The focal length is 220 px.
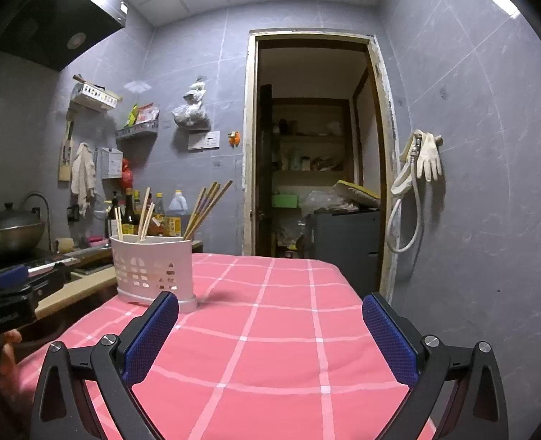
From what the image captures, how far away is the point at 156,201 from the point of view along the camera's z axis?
1.06 meters

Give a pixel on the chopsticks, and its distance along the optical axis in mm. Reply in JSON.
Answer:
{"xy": [208, 207], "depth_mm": 373}

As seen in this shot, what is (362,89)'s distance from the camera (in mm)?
1661

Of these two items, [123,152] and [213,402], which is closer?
[213,402]

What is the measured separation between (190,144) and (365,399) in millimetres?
1161

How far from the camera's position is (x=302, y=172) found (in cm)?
227.4

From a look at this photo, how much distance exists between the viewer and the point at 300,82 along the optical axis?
79.31 inches

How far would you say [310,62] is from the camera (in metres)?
1.63

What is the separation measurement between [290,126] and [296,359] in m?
2.33

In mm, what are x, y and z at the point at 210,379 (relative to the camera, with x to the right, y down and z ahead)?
(-64, 170, 186)

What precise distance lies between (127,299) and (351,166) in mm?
2197

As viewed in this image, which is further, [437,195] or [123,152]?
[123,152]

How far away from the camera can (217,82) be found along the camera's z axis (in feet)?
3.29

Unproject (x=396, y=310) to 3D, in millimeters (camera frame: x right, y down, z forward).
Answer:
(670, 467, 959)

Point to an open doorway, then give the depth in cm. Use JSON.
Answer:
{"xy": [312, 162], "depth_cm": 224.7}

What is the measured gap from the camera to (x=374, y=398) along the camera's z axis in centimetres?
14.5

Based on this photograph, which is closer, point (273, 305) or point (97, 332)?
point (97, 332)

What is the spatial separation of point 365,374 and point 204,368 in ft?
0.60

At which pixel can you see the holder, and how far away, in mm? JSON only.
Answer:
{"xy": [154, 273], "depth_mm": 335}

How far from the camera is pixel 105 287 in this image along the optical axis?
0.43 meters
